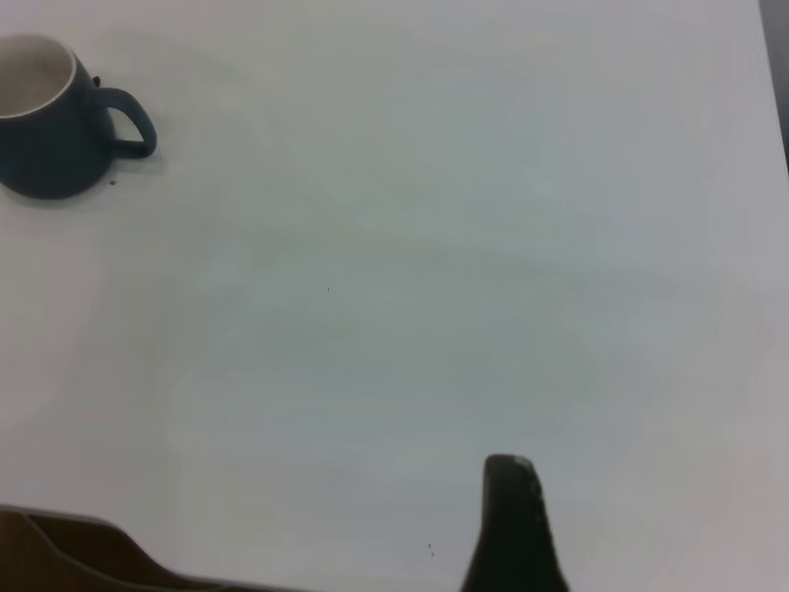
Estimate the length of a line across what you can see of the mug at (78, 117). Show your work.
Physical span ≈ 9.8 cm
Endpoints: (78, 59), (78, 193)
Span in the image = 193 − 59 = 134 px
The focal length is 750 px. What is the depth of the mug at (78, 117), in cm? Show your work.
Depth = focal length × physical span / span in the image = 750 × 9.8 / 134 = 54.9 cm
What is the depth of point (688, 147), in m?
0.600
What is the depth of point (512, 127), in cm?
60.8
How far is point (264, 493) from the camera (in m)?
0.460
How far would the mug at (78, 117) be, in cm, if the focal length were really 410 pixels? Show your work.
Depth = focal length × physical span / span in the image = 410 × 9.8 / 134 = 30.0 cm
